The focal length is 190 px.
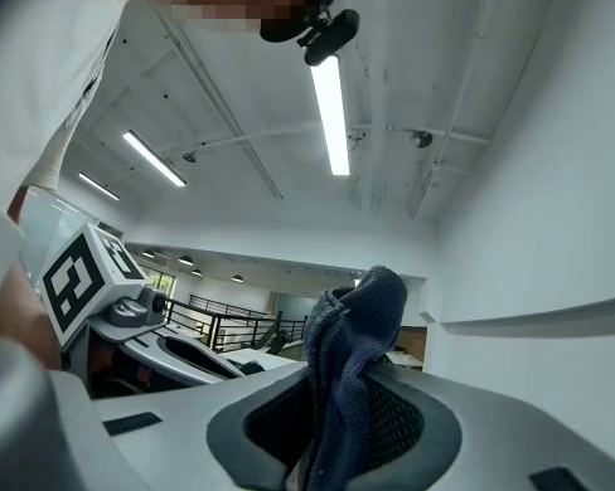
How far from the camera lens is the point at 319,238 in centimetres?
330.3

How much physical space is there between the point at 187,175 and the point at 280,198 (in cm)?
208.7

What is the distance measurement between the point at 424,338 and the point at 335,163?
132.64 inches

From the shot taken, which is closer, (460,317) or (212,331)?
(460,317)

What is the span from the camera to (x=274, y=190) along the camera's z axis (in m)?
3.569

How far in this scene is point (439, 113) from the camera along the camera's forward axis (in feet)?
4.815

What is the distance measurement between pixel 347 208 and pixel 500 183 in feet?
8.033

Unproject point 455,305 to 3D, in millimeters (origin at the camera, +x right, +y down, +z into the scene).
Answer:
(1730, 679, 1745)

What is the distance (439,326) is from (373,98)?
293.4cm

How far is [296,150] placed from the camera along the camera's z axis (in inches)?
102.90

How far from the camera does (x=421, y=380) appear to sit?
0.061 meters

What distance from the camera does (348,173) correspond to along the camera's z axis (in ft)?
6.773

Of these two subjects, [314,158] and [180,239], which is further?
[180,239]

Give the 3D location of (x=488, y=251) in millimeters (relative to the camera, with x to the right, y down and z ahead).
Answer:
(1627, 6, 1266)

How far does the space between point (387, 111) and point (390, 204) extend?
175.1 centimetres

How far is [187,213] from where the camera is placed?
445.3 cm

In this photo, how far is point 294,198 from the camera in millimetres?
3766

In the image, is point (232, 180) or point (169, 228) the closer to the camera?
point (232, 180)

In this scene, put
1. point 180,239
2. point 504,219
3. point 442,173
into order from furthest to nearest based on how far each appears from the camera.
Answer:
point 180,239
point 442,173
point 504,219

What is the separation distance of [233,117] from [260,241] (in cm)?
208.8

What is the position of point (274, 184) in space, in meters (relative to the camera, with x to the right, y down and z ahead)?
(-0.616, -1.110, 3.451)

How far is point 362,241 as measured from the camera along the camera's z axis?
10.091ft

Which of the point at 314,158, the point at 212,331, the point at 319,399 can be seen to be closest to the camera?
the point at 319,399
